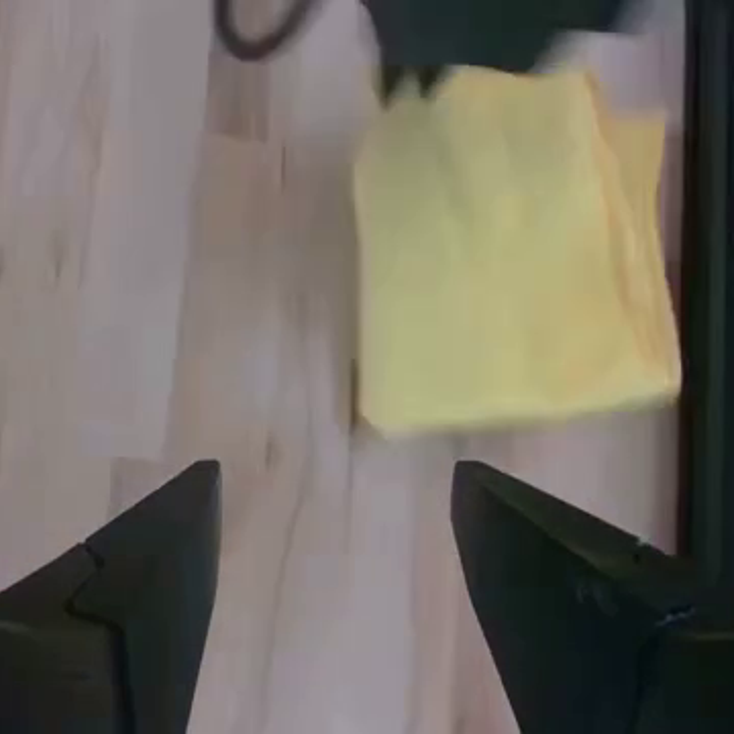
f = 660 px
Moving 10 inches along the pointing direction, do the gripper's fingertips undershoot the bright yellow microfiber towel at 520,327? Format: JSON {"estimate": false}
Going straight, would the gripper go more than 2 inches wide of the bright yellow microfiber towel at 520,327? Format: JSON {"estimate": true}
